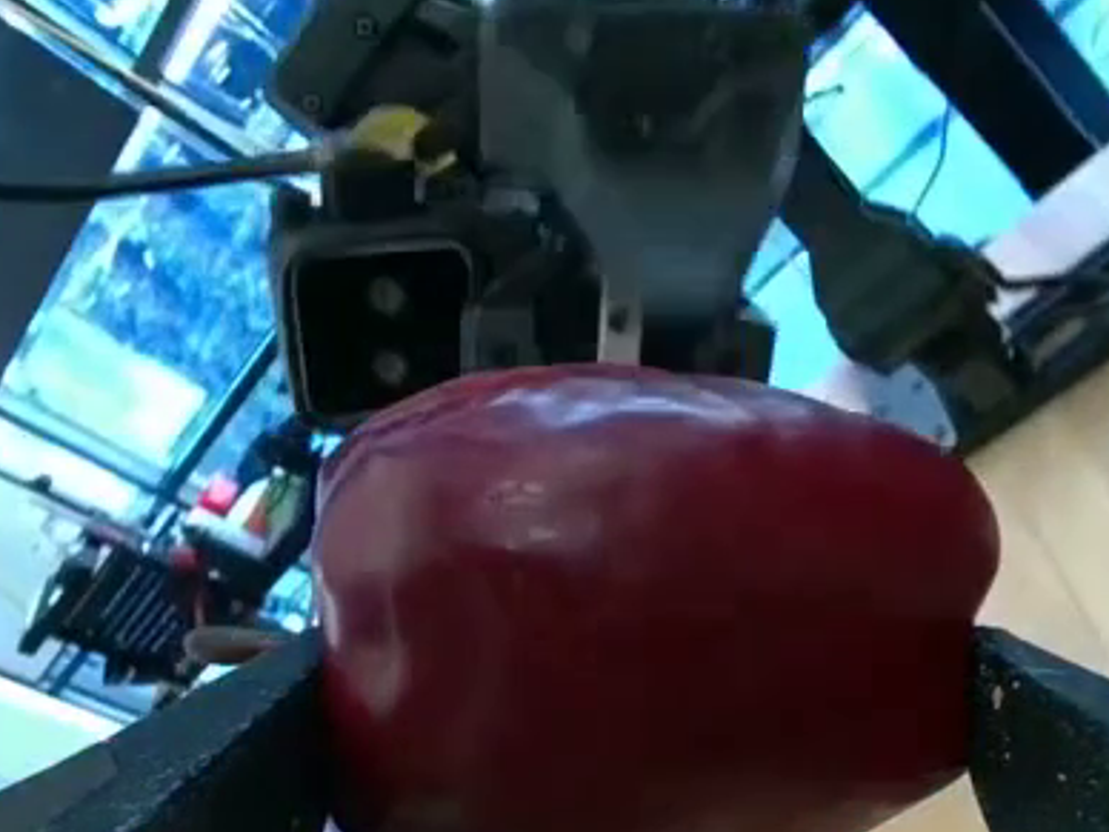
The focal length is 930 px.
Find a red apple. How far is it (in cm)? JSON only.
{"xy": [655, 564], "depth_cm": 8.7}
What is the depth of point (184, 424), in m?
3.810
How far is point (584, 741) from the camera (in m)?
0.088
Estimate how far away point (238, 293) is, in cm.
352.2
